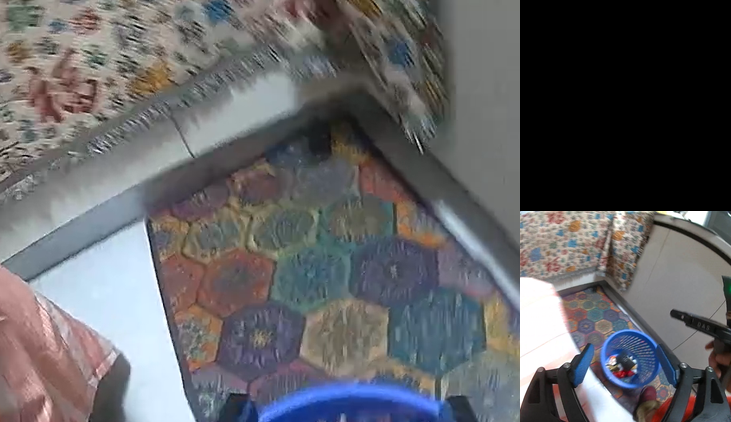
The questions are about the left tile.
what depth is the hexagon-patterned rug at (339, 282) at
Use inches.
Around 29 in.
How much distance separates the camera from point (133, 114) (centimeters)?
Around 84 cm.
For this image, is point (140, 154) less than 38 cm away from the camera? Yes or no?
No.
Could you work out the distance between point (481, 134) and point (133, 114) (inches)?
Around 23 in.
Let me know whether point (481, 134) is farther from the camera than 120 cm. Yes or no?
No.
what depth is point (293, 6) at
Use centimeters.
Around 72 cm.
